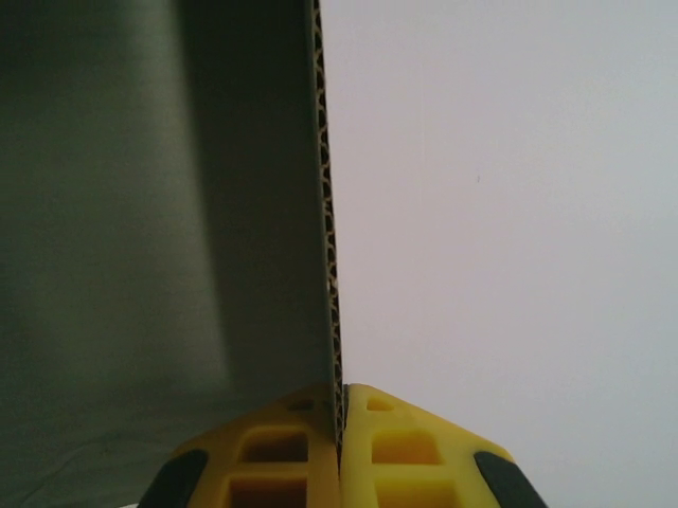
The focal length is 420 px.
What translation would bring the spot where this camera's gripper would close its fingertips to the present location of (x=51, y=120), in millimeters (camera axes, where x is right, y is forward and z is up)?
(-76, 12, 70)

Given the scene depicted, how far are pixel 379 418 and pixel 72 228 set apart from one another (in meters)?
0.097

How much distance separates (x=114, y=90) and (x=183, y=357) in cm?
7.6

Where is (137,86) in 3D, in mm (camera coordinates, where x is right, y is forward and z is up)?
(-53, 106, 43)

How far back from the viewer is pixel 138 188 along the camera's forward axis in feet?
0.366

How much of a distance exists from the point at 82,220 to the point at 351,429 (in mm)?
93

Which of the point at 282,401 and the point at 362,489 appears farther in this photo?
the point at 282,401

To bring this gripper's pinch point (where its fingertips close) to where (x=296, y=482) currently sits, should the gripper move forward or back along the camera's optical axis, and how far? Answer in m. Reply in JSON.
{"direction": "back", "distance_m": 0.036}

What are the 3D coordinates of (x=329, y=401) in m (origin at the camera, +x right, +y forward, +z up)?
(-0.002, 0.082, -0.029)

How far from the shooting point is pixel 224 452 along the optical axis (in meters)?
0.063

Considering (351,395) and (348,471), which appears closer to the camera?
(348,471)

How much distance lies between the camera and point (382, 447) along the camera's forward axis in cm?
7.0

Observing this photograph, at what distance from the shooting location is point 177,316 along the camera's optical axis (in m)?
0.122

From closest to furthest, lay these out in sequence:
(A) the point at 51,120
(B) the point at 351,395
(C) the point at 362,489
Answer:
(C) the point at 362,489 → (B) the point at 351,395 → (A) the point at 51,120

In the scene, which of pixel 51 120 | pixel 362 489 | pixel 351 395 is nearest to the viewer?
pixel 362 489

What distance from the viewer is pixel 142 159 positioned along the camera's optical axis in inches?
4.32

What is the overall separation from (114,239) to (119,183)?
0.016m

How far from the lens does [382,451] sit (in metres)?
0.070

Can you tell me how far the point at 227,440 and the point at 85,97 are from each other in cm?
9.3

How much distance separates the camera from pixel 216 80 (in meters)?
0.108

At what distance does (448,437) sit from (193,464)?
0.129 feet

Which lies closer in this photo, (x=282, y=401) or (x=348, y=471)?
(x=348, y=471)

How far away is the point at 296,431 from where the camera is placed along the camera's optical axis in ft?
0.232

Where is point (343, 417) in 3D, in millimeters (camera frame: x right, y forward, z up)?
(0, 74, -30)

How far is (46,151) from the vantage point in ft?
0.351

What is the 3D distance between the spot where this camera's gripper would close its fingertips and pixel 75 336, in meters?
0.084
